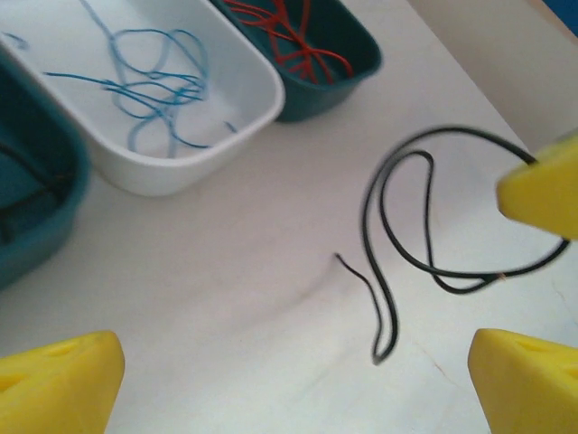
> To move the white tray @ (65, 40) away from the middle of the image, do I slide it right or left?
left
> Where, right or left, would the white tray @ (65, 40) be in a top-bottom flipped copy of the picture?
left
